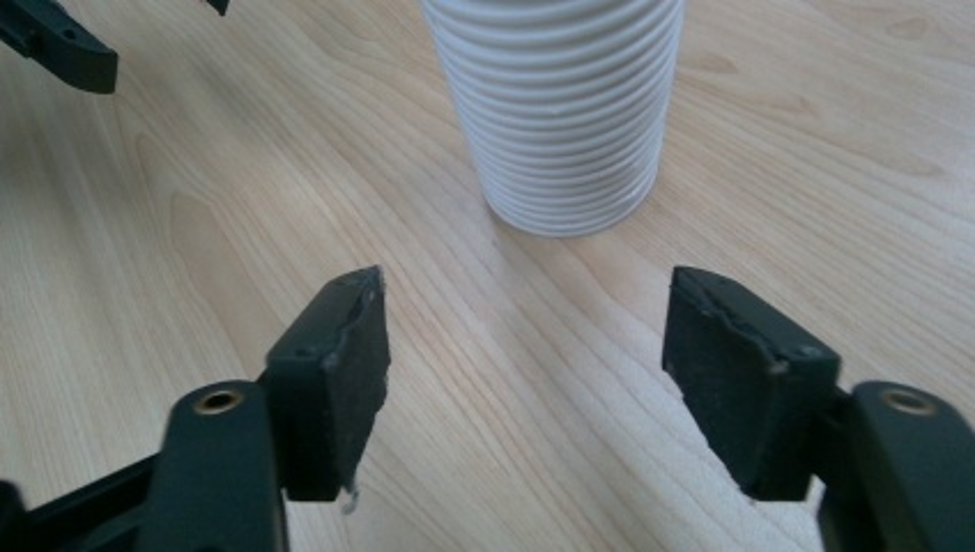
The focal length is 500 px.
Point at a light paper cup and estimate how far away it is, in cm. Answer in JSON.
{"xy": [557, 65], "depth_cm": 12.1}
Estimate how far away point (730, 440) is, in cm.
7.9
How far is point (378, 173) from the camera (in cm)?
22.5
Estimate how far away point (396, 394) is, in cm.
17.6
